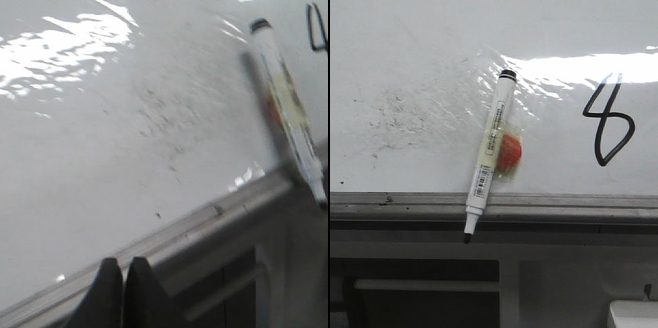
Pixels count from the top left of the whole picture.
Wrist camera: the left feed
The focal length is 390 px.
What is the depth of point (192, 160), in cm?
26.9
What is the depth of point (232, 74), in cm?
30.3
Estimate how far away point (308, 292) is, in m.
0.448
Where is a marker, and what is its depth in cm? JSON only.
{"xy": [286, 104], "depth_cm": 28.2}
